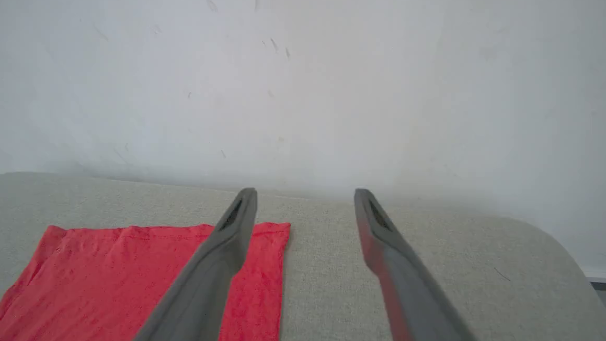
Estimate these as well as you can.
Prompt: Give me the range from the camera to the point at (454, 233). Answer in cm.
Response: Around 36cm.

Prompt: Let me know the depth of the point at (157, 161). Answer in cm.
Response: Around 58cm.

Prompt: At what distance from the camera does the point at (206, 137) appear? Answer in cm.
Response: Around 50cm.

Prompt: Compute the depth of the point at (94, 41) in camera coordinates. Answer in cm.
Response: Around 40cm.

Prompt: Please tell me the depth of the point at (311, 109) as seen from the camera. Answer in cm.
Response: Around 41cm.

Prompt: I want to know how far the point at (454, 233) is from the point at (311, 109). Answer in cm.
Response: Around 28cm.

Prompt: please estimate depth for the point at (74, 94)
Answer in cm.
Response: Around 49cm.

